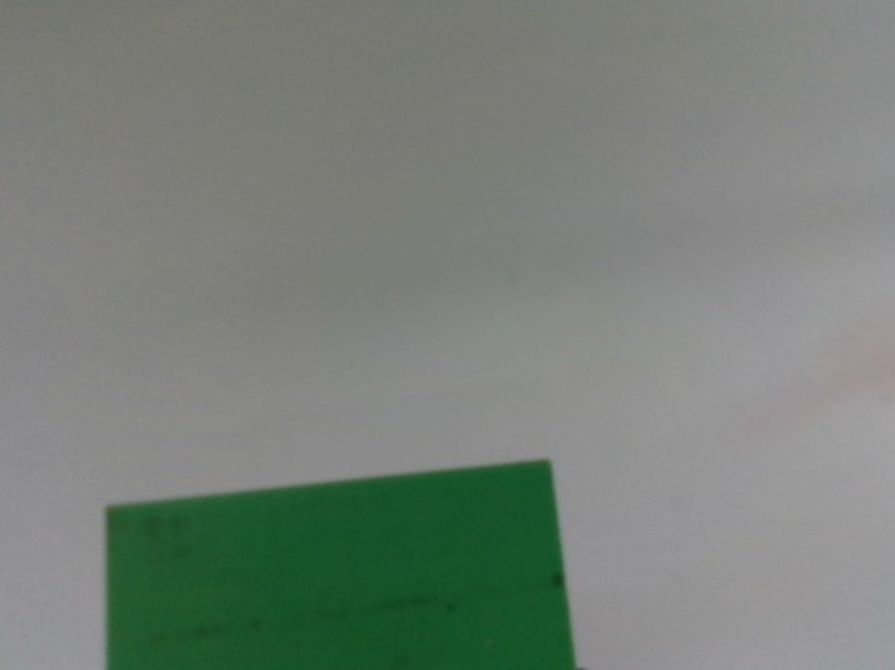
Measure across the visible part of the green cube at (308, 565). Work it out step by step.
True size ≈ 6.0 cm
Edge pixels: (107, 565), (562, 565)
Size in pixels = 562 − 107 = 455 px
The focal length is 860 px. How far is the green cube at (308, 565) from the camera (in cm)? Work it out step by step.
Depth = focal length × true size / size in pixels = 860 × 6.0 / 455 = 11.3 cm
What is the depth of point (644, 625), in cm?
28.6
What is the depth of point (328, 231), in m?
0.318
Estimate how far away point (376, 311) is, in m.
0.312
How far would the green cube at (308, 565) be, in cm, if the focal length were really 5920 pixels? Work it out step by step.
Depth = focal length × true size / size in pixels = 5920 × 6.0 / 455 = 78.1 cm
